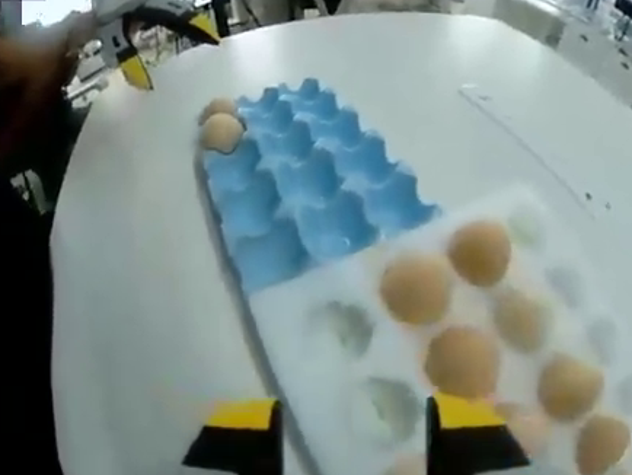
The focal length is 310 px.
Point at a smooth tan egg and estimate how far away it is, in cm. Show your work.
Position in the image: (417, 279)
Edges: (380, 289), (450, 289)
Size in pixels = 450 − 380 = 70 px
Actual size ≈ 4.0 cm
Distance = focal length × actual size ÷ size in pixels = 310 × 4.0 ÷ 70 = 17.7 cm
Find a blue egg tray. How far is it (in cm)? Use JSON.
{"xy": [307, 191], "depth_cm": 22.1}
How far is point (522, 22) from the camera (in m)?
2.091
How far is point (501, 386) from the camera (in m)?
0.143
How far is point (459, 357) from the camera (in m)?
0.144
